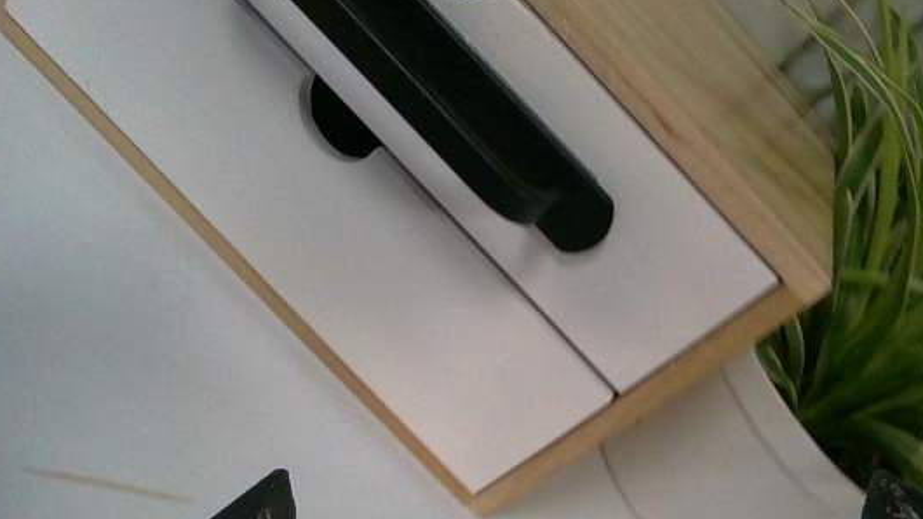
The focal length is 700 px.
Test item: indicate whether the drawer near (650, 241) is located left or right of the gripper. right
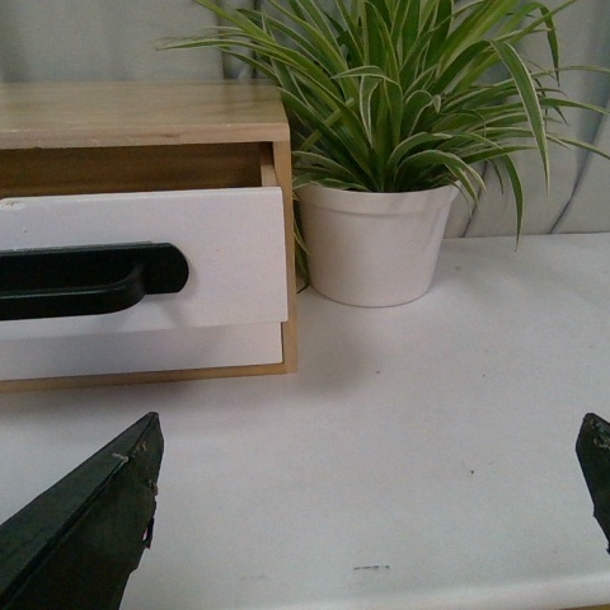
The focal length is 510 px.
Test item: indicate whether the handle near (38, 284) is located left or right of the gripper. left
